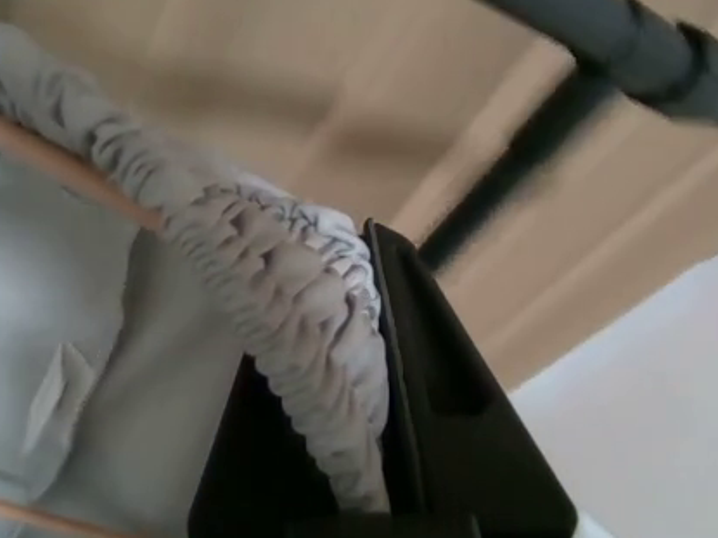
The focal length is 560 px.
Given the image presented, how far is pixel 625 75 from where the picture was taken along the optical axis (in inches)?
9.35

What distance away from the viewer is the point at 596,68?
0.234 m

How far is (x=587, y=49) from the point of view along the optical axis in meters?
0.222

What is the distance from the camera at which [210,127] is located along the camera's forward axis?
0.538 metres

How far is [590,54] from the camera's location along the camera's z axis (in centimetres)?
22.6

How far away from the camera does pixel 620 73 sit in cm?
23.6

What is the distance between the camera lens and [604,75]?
0.237 m
